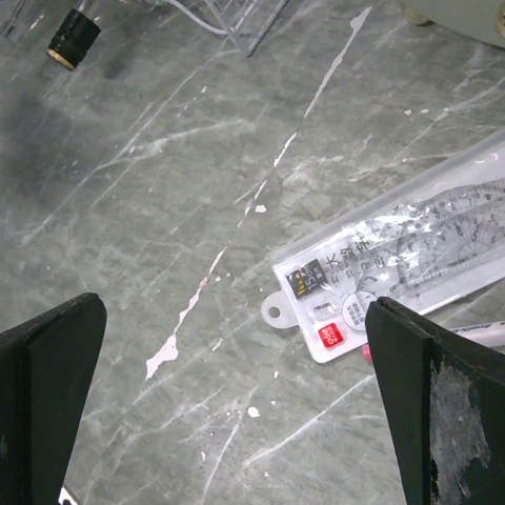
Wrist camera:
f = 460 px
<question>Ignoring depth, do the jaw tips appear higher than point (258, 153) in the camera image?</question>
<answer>No.</answer>
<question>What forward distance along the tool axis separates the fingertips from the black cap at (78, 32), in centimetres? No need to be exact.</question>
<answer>32</answer>
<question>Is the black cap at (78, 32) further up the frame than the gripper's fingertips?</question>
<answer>Yes.</answer>
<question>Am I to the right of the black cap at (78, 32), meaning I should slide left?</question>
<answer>Yes.</answer>
